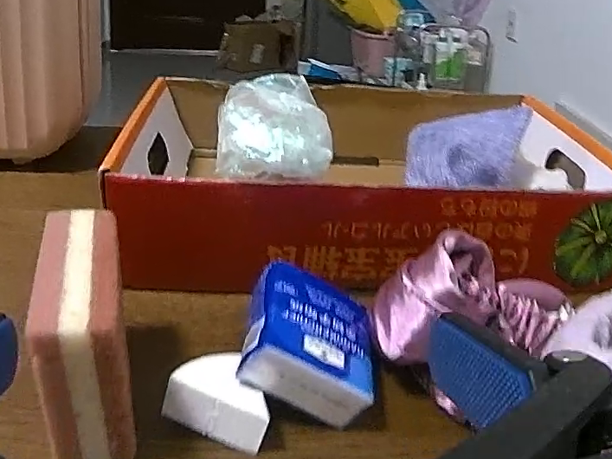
What's the iridescent plastic bag at pixel x=273, y=129's width? Round it.
roughly 6 cm
How distant is the blue tissue pack at pixel x=307, y=347 from the cardboard box at pixel x=192, y=230? Round it.
roughly 11 cm
